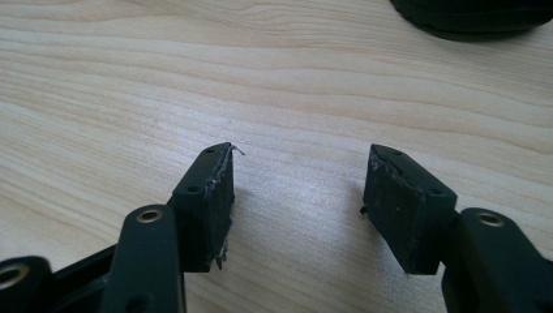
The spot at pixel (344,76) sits 14.0 centimetres from the camera.
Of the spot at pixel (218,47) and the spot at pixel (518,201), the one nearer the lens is the spot at pixel (518,201).
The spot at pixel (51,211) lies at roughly 10.5 centimetres from the camera.
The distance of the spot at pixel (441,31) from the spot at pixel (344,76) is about 6.8 centimetres.
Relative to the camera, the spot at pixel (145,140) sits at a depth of 12.1 centimetres.
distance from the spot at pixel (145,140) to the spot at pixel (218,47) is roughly 6.4 centimetres
